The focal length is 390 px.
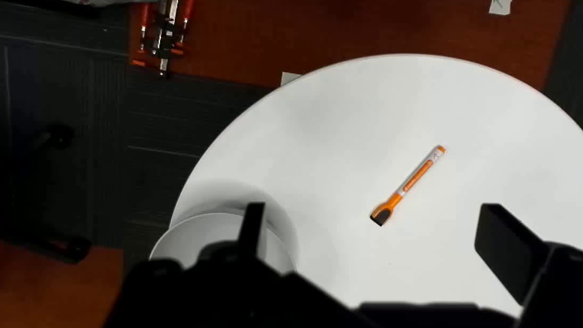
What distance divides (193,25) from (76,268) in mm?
896

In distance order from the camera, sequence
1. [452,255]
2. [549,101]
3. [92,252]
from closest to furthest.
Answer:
[549,101] < [452,255] < [92,252]

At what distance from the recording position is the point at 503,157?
461 millimetres

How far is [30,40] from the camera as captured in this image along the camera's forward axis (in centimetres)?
116.5

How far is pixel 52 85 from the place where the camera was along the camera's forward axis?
47.09 inches

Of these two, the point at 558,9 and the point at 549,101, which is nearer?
the point at 549,101

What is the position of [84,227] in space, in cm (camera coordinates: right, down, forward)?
(-68.9, 21.2, 131.0)

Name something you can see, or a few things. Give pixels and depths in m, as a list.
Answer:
- bowl (193, 238): 0.473 m

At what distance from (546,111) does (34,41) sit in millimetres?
1301

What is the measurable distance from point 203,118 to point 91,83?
1.136 feet

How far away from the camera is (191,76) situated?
46.45 inches

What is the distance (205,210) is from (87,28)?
3.081ft

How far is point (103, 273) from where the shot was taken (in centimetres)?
132.7

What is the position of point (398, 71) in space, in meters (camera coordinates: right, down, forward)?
(0.121, -0.104, 0.444)

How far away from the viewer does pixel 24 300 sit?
53.37 inches

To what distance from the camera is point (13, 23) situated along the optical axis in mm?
1155

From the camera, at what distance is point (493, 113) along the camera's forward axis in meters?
0.450
